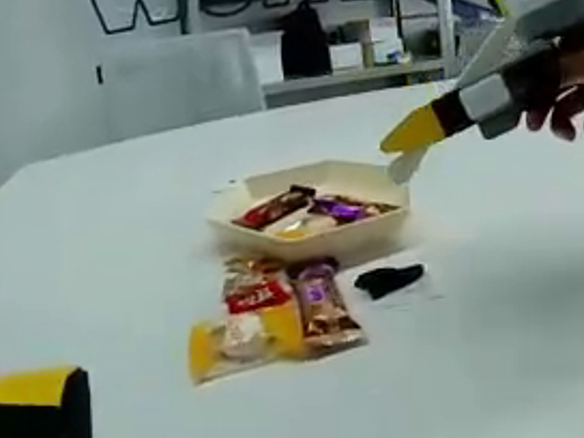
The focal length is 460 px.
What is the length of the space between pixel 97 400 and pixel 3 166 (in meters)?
2.59

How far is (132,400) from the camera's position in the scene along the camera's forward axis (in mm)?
258

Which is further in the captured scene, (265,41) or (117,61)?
(265,41)

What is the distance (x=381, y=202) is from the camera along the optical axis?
44.7cm

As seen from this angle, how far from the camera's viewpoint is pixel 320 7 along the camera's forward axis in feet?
9.14

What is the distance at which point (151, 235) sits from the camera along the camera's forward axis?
506 mm

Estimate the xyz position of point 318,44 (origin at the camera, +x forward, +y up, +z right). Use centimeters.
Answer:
(260.0, 105.3, 14.7)

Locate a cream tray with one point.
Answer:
(381,187)

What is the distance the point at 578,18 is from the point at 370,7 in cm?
299.5

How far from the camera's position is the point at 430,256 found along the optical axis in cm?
36.8

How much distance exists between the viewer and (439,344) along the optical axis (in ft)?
0.87

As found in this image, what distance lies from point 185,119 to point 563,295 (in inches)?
43.08

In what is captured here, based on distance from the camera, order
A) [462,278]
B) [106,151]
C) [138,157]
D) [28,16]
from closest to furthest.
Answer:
[462,278]
[138,157]
[106,151]
[28,16]

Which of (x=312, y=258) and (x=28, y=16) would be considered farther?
(x=28, y=16)

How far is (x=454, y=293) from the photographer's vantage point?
314 mm

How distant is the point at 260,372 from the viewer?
0.890ft

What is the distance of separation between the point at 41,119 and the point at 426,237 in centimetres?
261.2

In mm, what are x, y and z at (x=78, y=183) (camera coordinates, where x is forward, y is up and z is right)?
(781, 57, -401)
